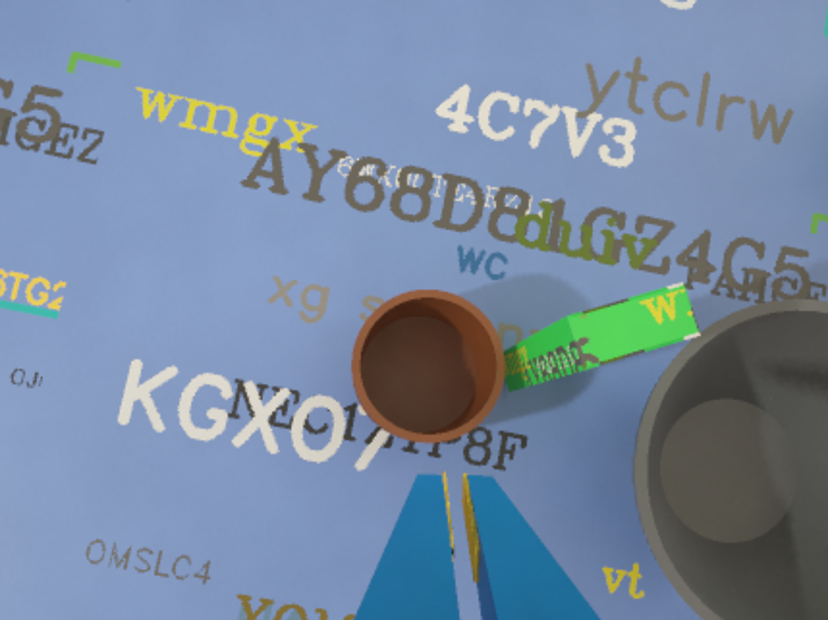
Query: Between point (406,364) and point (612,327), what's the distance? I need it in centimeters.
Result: 10cm
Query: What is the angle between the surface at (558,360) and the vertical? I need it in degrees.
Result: 0°
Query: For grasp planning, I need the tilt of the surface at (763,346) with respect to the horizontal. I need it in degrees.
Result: 64°
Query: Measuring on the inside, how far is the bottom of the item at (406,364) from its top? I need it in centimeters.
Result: 3cm
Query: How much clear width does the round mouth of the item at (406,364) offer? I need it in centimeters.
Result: 4cm
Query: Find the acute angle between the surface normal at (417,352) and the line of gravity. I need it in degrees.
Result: 0°
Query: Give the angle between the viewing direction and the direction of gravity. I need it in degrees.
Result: 10°
